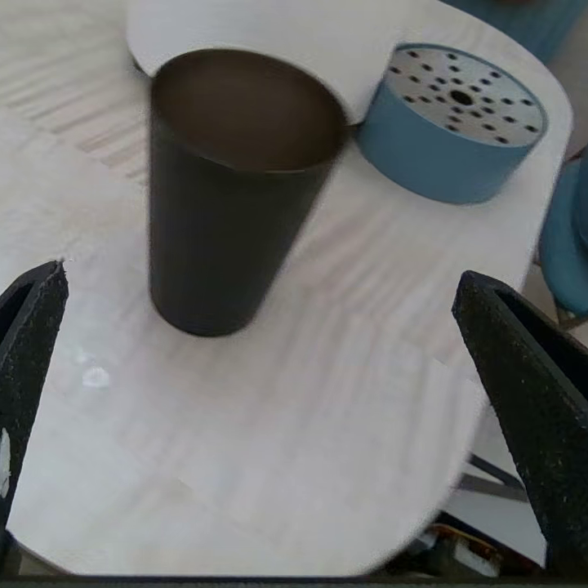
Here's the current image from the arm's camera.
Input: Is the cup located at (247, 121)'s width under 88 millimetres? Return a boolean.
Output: True
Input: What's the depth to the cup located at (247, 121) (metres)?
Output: 0.24 metres
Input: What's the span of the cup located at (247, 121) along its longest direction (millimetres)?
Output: 126 millimetres
